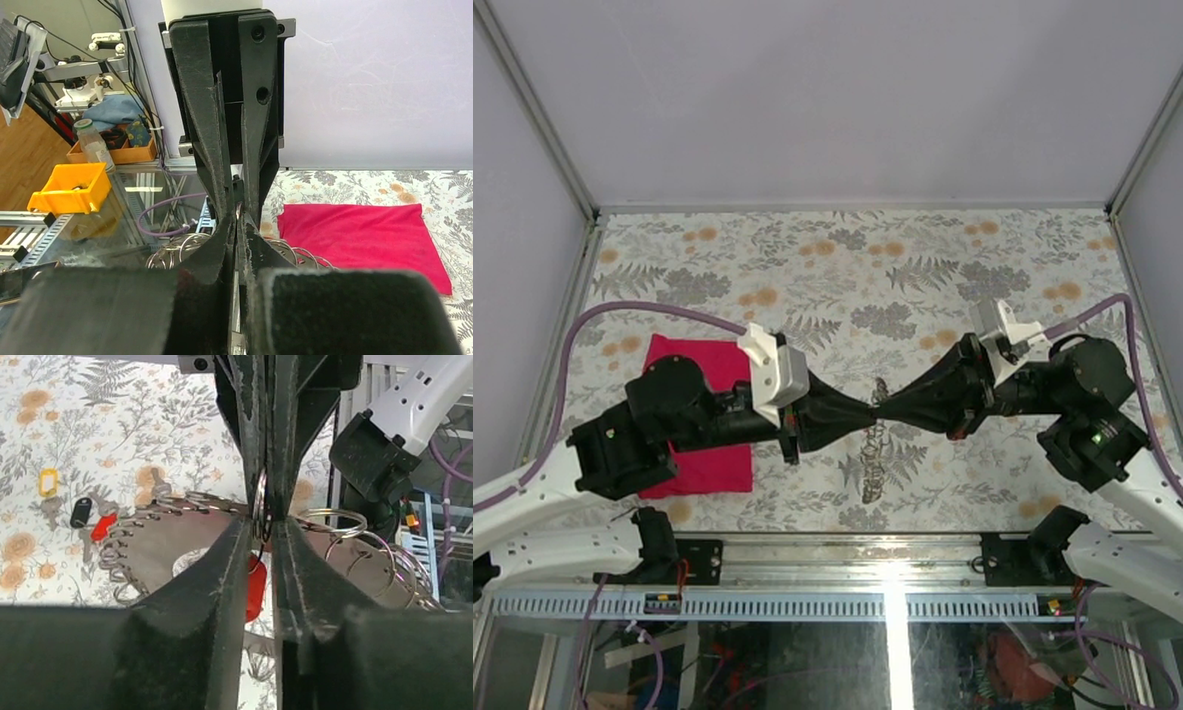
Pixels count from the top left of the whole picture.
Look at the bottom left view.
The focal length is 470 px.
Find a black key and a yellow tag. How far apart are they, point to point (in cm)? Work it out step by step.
Black key: at (81, 513), depth ~ 59.4 cm
Yellow tag: at (48, 482), depth ~ 63.1 cm
Offset across the image ~ 7.0 cm
Depth offset = 63.1 - 59.4 = 3.7 cm
Straight-line distance = sqrt(offset across the image**2 + depth offset**2) = sqrt(7.0**2 + 3.7**2) = 7.9 cm
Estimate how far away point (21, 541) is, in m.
0.573
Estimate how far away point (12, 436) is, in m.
0.691
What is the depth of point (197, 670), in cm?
4.8
